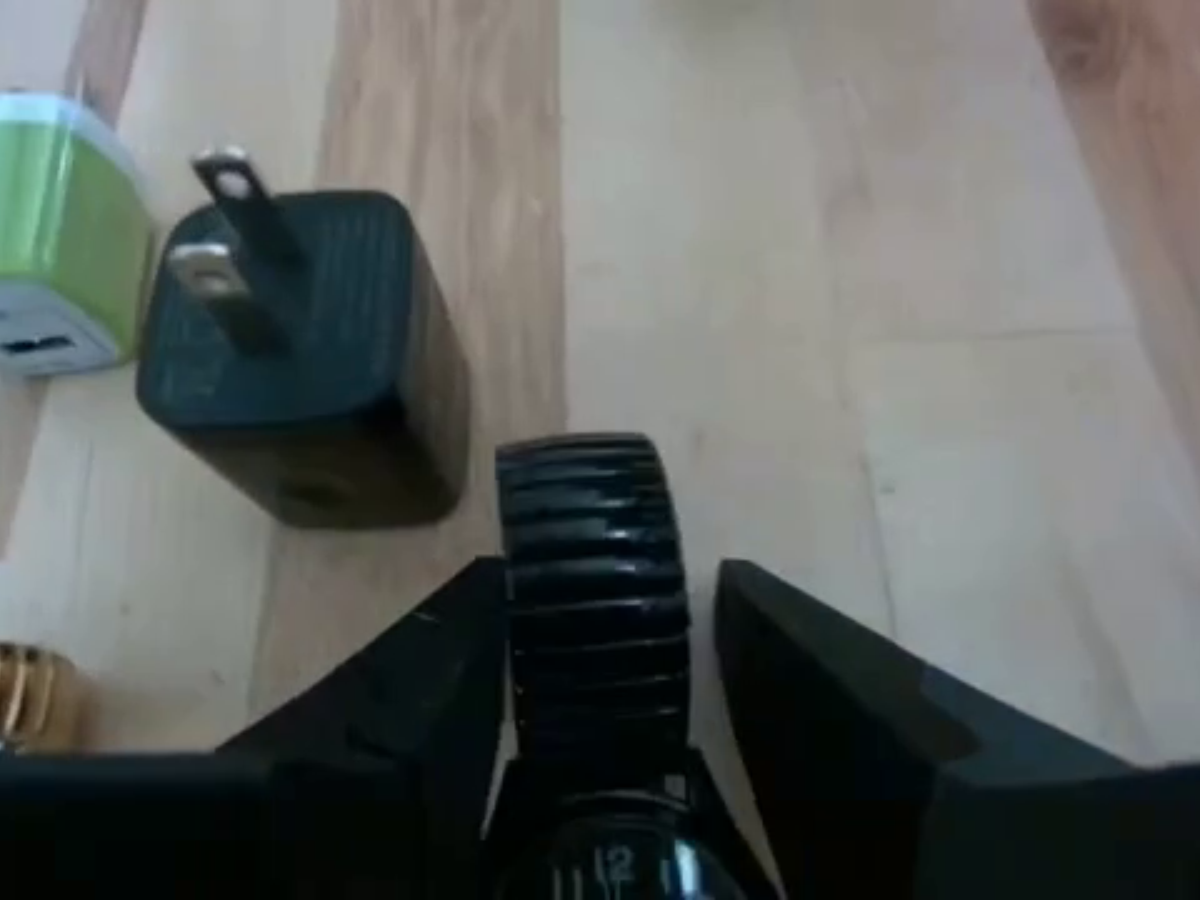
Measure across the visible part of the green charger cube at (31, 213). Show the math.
Physical size: about 4.6 cm
Endpoints: (0, 372), (55, 95)
Apparent size = sqrt((55 - 0)^2 + (372 - 95)^2) = 282 px
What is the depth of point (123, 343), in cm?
13.7
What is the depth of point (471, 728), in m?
0.079
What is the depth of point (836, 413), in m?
0.122
